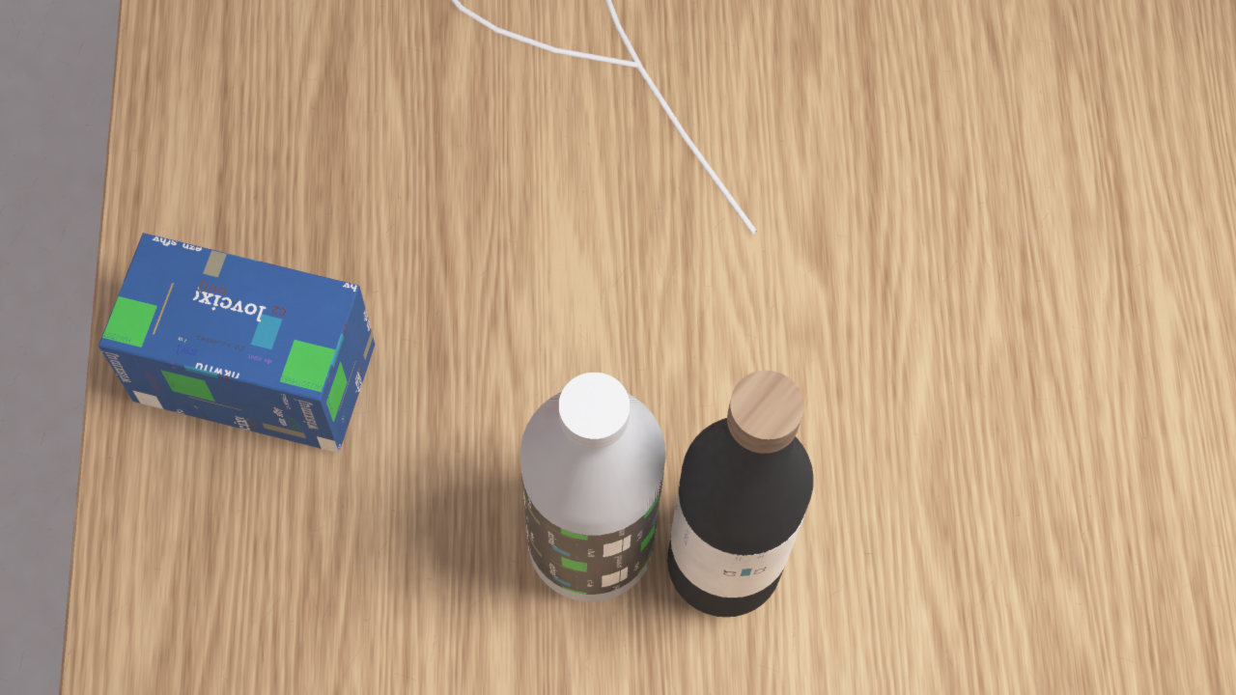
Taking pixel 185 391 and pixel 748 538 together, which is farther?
pixel 185 391

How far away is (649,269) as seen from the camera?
1.024 meters

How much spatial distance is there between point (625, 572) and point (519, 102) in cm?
29.8

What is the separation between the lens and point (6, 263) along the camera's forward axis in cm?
190.9

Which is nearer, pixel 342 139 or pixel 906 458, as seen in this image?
pixel 906 458

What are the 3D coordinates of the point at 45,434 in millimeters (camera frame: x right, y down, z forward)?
(-571, 87, 1838)

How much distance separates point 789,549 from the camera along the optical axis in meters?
0.878

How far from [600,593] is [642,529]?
0.271ft

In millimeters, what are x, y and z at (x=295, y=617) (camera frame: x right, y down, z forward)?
(-165, 138, 945)

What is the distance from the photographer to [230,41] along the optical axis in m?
1.074

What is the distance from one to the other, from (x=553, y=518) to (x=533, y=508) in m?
0.019

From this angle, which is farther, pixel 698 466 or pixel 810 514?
pixel 810 514

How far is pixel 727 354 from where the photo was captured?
39.57 inches

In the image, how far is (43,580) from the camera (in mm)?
1782

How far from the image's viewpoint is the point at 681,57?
3.530 ft

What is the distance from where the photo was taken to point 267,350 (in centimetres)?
91.4
